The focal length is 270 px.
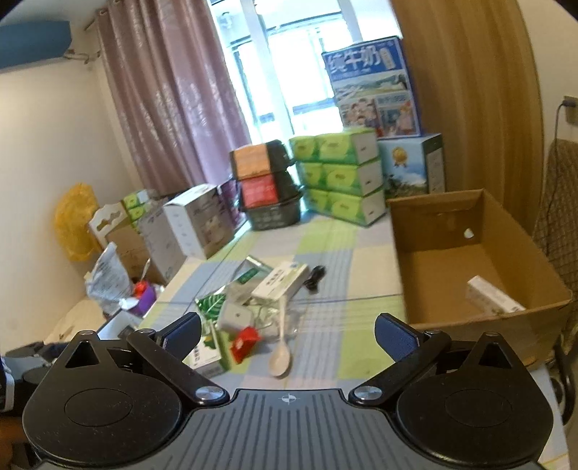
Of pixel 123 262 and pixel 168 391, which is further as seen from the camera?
pixel 123 262

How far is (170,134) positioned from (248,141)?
59.4 centimetres

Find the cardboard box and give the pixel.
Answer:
(481,318)

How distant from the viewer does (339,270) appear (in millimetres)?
581

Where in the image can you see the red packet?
[245, 342]

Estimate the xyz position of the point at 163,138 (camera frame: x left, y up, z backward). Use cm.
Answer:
(90.8, 82.3, -172.3)

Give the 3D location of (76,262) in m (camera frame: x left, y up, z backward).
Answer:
(1.434, -0.082, -1.441)

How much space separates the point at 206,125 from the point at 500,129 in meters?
1.654

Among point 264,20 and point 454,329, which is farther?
point 264,20

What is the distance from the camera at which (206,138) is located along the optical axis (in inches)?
65.65

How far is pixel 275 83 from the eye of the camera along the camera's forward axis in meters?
1.591

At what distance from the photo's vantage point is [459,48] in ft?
1.692

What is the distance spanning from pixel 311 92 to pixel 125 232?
1489 mm

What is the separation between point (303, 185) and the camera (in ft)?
2.778

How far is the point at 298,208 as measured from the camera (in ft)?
2.722

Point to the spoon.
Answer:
(281, 353)

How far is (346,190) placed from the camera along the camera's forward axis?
2.272ft

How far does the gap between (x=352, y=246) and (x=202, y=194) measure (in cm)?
44.2

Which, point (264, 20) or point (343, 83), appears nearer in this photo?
point (343, 83)

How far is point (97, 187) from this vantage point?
5.500ft
